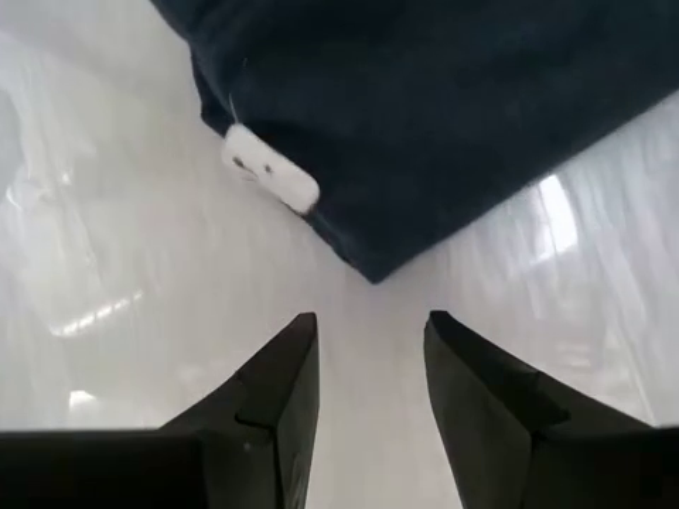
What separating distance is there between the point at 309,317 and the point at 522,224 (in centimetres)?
12.1

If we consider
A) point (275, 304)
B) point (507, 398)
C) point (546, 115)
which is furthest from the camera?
point (275, 304)

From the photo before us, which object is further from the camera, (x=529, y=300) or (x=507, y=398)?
(x=529, y=300)

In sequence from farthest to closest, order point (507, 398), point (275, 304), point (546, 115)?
point (275, 304), point (546, 115), point (507, 398)

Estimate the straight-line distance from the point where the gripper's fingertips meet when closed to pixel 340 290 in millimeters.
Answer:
94

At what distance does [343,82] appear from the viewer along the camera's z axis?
0.148 metres

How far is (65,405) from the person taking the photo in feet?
0.764

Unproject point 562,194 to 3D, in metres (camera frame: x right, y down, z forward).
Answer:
(0.088, -0.024, 0.183)

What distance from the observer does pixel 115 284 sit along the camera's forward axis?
22.9cm

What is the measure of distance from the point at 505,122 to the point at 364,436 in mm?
138

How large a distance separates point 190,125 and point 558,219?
0.171 m

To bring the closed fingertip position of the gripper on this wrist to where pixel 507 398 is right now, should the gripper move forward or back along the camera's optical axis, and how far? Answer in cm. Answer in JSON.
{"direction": "back", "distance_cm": 4.3}

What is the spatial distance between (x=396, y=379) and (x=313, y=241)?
7.0 centimetres

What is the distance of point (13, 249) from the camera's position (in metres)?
0.245

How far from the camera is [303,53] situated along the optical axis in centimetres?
14.7

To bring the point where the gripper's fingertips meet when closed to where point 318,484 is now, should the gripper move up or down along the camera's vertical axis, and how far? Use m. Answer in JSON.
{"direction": "down", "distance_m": 0.083}

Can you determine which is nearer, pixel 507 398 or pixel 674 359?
pixel 507 398

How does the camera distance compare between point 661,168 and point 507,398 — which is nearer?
point 507,398

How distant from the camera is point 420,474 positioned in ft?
0.631

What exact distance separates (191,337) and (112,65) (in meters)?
0.147

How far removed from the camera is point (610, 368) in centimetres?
17.7

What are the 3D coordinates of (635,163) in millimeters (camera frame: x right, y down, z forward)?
(113, -35, 177)

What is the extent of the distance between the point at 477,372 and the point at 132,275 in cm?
19.9

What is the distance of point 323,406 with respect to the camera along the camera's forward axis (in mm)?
203

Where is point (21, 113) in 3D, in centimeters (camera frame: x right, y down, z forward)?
(-17.7, -7.8, 24.7)

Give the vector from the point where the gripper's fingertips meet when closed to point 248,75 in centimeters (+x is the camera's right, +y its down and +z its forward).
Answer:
(-3.6, -7.7, 3.8)

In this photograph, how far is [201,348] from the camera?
21.7 centimetres
